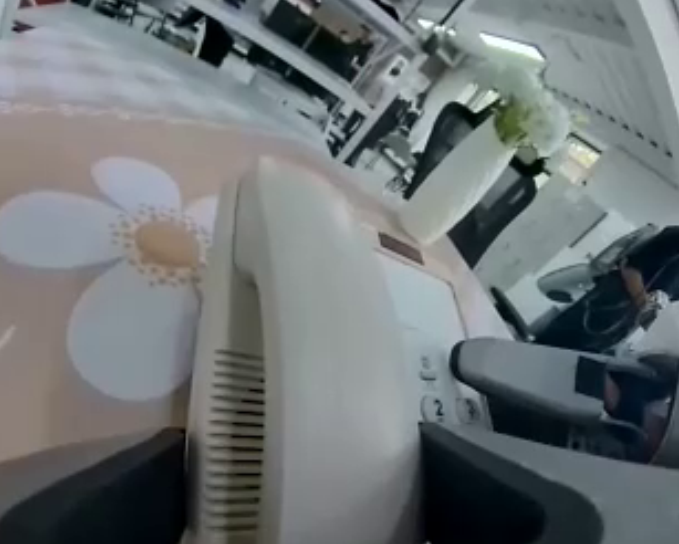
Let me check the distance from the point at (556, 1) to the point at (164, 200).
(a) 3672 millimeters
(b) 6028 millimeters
(a) 3672 millimeters
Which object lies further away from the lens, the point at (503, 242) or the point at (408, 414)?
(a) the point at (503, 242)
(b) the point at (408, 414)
(a) the point at (503, 242)
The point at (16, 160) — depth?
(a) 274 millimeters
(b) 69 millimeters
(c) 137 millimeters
(c) 137 millimeters
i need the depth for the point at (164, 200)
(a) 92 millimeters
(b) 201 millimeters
(b) 201 millimeters
